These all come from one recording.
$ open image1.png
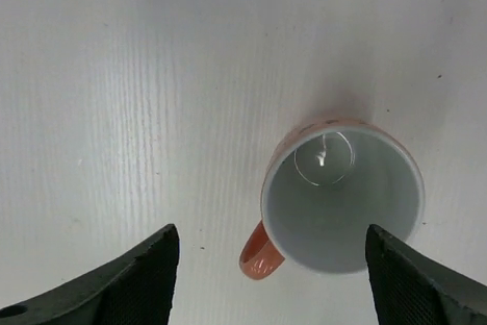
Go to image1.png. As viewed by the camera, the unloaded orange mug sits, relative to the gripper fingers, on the right.
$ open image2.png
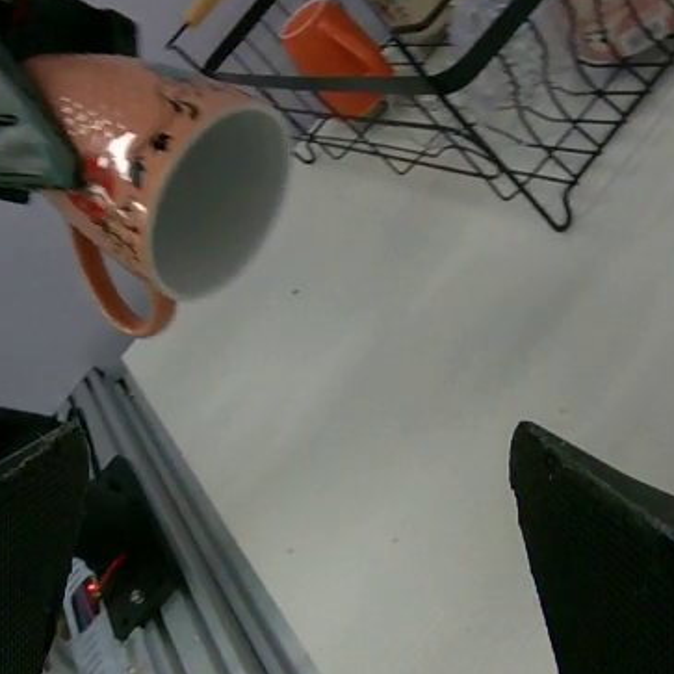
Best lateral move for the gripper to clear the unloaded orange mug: right.
